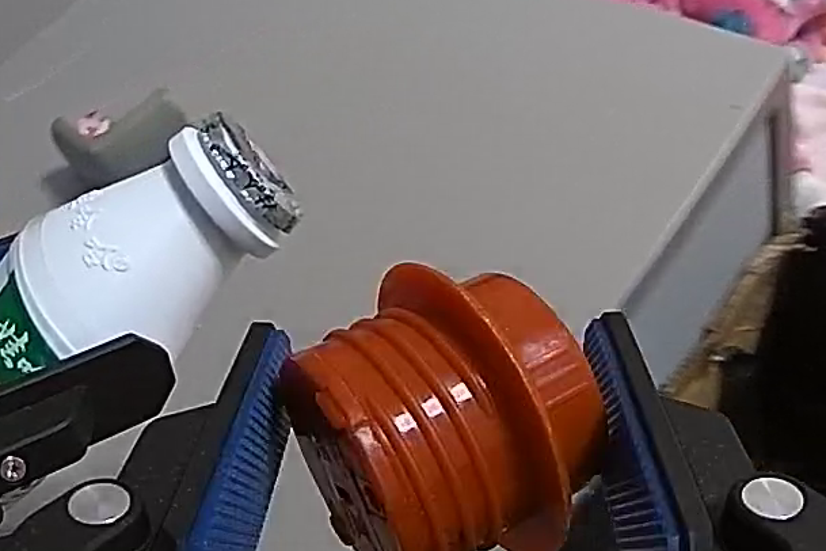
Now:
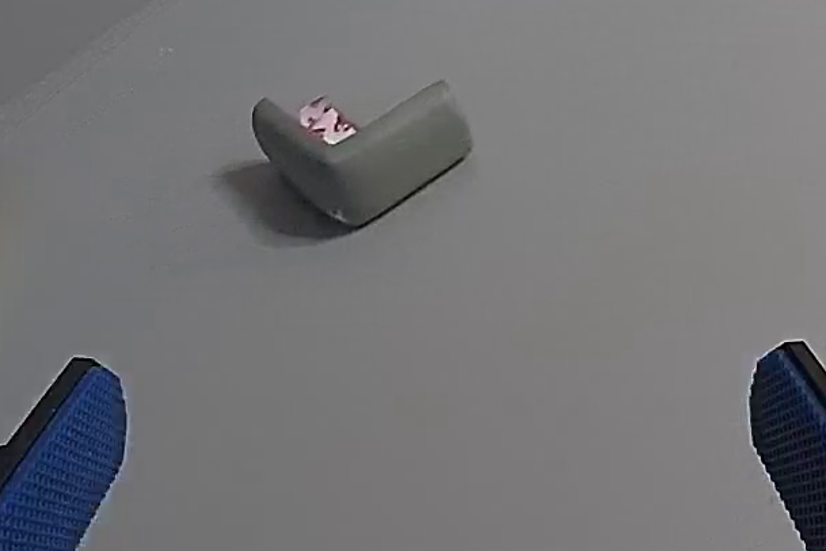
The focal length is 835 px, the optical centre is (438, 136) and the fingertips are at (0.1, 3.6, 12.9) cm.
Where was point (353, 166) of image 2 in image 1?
[109, 152]
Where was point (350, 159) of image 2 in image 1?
[107, 148]
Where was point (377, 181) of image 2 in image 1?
[126, 161]
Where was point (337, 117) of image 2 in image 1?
[107, 123]
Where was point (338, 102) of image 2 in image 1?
[107, 113]
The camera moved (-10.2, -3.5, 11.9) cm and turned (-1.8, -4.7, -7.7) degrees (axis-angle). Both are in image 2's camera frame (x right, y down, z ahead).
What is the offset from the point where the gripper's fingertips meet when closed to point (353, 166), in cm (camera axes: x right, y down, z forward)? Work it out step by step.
In image 1: (109, 152)
Lens distortion: too large to triangulate
Depth by eye ≈ 28.3 cm
Right of the camera = (x − centre x) × depth ÷ focal length = (353 − 438) × 28.3 ÷ 835 = -2.9 cm
Down from the camera = (y − centre y) × depth ÷ focal length = (166 − 136) × 28.3 ÷ 835 = 1.0 cm
From the fingertips = (right, down, depth) − fingertips = (-2.9, 1.0, 28.3) − (0.1, 3.6, 12.9) = (-3.0, -2.6, 15.4) cm
Between the fingers? no
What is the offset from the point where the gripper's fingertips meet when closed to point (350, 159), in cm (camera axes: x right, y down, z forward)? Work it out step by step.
In image 1: (107, 148)
Lens distortion: too large to triangulate
Depth by eye ≈ 28.2 cm
Right of the camera = (x − centre x) × depth ÷ focal length = (350 − 438) × 28.2 ÷ 835 = -3.0 cm
Down from the camera = (y − centre y) × depth ÷ focal length = (159 − 136) × 28.2 ÷ 835 = 0.8 cm
From the fingertips = (right, down, depth) − fingertips = (-3.0, 0.8, 28.2) − (0.1, 3.6, 12.9) = (-3.1, -2.8, 15.3) cm
Between the fingers? no
